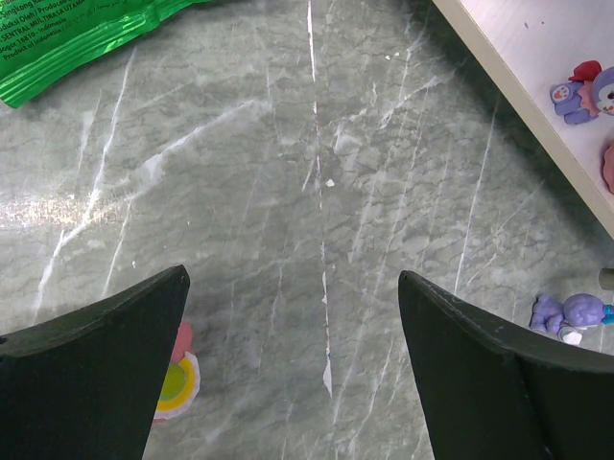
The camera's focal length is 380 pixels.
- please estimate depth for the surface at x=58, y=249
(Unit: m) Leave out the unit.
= 0.207
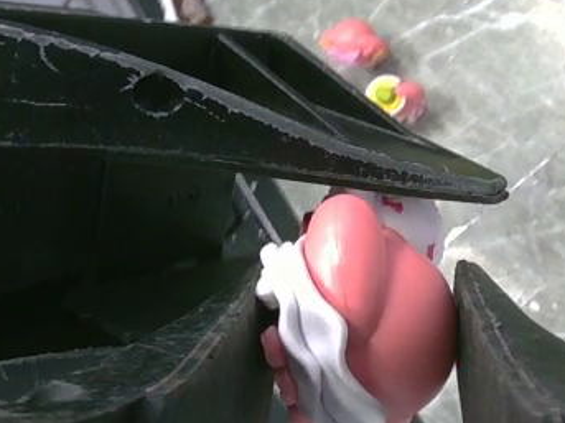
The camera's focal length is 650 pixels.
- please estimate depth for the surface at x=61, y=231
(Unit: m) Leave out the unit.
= 0.156
